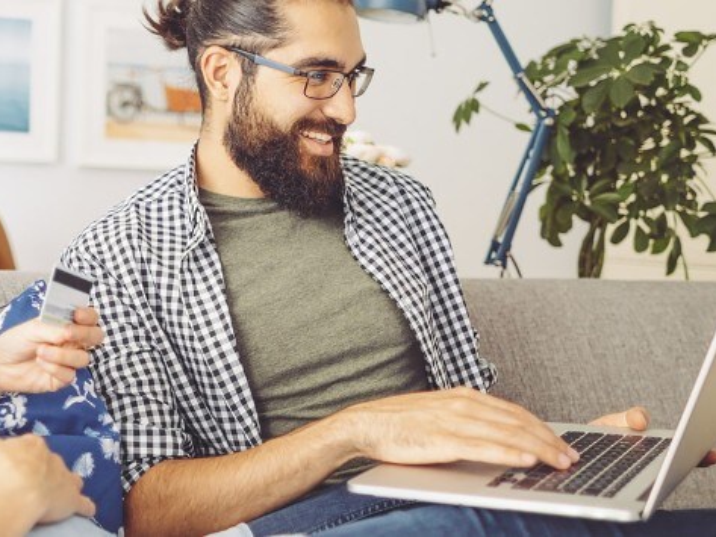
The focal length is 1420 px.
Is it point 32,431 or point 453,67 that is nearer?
point 32,431

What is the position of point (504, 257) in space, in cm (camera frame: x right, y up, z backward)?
(23, 2, -232)

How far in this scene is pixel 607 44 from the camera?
95.6 inches

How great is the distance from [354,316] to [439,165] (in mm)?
2859

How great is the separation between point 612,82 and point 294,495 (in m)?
1.16

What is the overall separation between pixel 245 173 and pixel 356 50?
21 cm

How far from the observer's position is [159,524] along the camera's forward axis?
4.58 ft

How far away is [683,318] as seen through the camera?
202 cm

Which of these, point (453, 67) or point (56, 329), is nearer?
point (56, 329)

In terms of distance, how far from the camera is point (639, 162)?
2.49 meters

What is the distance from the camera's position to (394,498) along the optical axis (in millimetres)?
1335

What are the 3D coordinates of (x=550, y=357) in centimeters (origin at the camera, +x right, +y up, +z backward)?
(24, -12, -191)

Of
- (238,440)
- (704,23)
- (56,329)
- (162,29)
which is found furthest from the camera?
(704,23)

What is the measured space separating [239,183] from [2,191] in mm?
2303

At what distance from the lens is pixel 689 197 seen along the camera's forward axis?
2.81 meters

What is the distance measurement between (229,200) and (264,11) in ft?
0.79

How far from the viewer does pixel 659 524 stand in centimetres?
129

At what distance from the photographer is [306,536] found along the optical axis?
3.91 feet

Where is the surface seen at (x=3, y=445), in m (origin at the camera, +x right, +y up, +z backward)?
(-0.25, -0.12, -0.97)

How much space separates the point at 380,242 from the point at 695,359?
0.51 m

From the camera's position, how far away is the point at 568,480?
4.17 ft

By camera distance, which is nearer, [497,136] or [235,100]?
[235,100]

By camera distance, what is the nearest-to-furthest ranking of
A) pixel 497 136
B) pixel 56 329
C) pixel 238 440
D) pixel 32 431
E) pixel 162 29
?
1. pixel 56 329
2. pixel 32 431
3. pixel 238 440
4. pixel 162 29
5. pixel 497 136
